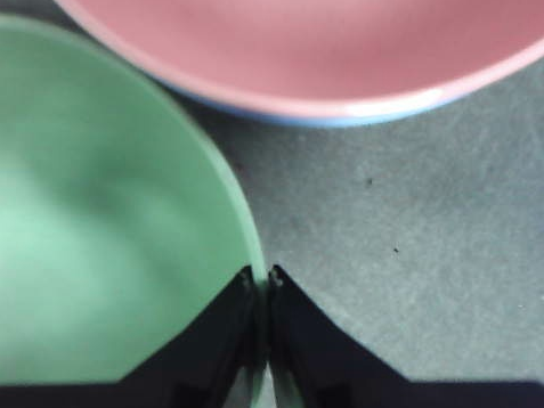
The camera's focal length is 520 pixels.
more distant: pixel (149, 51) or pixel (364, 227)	pixel (364, 227)
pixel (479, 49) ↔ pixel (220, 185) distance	7.1 cm
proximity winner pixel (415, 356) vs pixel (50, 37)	pixel (50, 37)
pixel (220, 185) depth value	13.7 cm
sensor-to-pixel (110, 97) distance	15.0 cm
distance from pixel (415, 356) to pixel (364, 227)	5.2 cm
